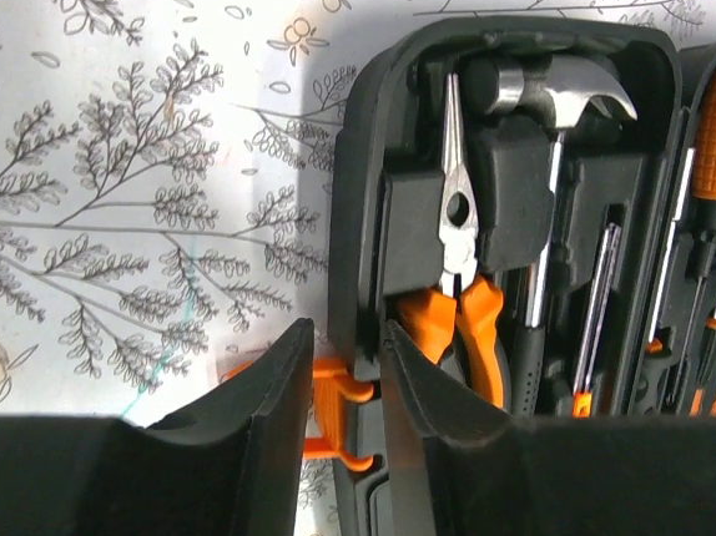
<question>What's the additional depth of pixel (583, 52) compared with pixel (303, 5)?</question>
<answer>26 millimeters.</answer>
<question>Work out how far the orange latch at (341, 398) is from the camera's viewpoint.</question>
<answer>162 millimeters.</answer>
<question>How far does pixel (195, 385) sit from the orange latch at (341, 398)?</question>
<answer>49 millimeters.</answer>
